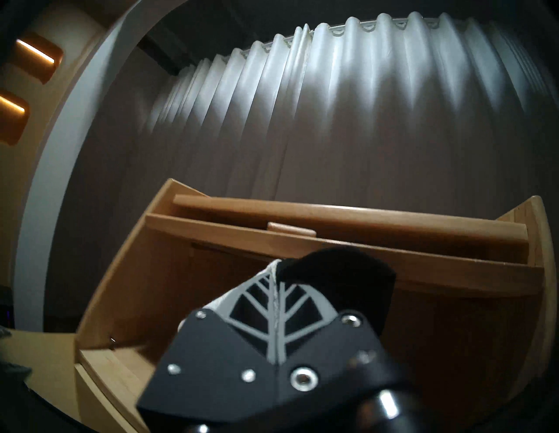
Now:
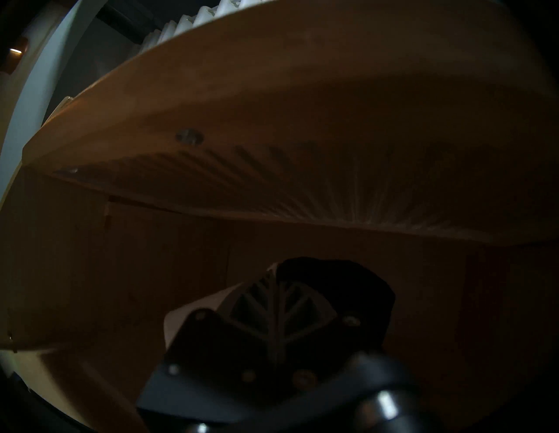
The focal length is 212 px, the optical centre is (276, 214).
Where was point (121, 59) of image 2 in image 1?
[157, 89]
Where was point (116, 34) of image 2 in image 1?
[153, 63]
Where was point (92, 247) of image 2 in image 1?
[180, 277]
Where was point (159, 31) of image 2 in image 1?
[194, 66]
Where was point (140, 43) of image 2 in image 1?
[175, 75]
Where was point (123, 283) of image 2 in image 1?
[193, 302]
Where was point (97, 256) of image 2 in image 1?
[182, 283]
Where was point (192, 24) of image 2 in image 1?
[226, 65]
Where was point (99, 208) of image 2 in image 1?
[187, 252]
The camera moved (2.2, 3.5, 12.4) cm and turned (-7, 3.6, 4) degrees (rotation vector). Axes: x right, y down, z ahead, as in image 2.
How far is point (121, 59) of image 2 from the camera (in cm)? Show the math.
Match in image 1: (157, 89)
Lens distortion: too large to triangulate
Depth: about 181.8 cm
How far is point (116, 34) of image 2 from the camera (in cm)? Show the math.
Match in image 1: (153, 63)
Lens distortion: too large to triangulate
Depth: about 168.0 cm
